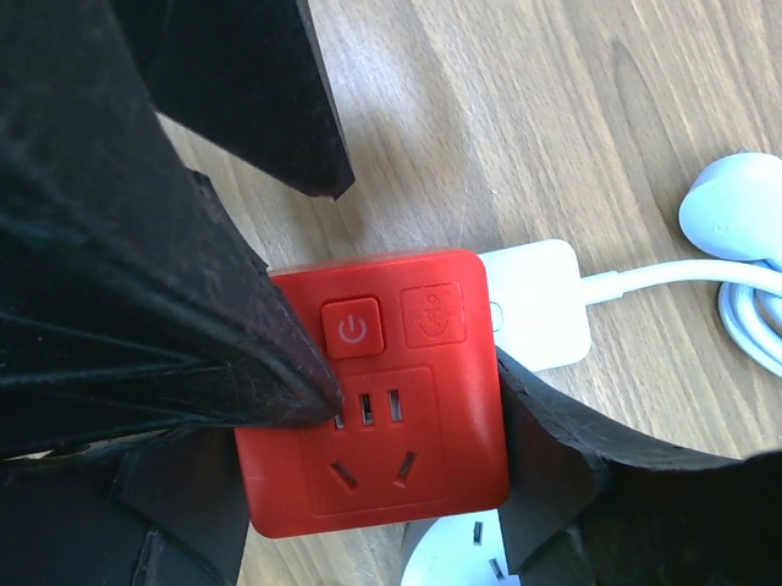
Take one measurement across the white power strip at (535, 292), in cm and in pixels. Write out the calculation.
Actual span ≈ 4.2 cm
Edge pixels: (527, 244), (548, 367)
Span in the image = √((548 − 527)² + (367 − 244)²) = 125 px
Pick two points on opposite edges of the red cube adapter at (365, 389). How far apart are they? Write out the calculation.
Actual span ≈ 5.6 cm
Edge pixels: (349, 261), (382, 523)
Span in the image = √((382 − 349)² + (523 − 261)²) = 264 px
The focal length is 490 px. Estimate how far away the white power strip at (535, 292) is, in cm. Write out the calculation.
Depth = focal length × actual span ÷ span in the image = 490 × 4.2 ÷ 125 = 16.5 cm
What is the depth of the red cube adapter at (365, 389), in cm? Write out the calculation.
Depth = focal length × actual span ÷ span in the image = 490 × 5.6 ÷ 264 = 10.4 cm
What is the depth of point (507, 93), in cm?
18.8
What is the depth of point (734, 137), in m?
0.188
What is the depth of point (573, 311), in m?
0.163
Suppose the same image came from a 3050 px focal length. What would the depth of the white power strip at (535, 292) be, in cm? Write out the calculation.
Depth = focal length × actual span ÷ span in the image = 3050 × 4.2 ÷ 125 = 102.5 cm
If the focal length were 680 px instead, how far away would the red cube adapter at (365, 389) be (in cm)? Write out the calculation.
Depth = focal length × actual span ÷ span in the image = 680 × 5.6 ÷ 264 = 14.4 cm
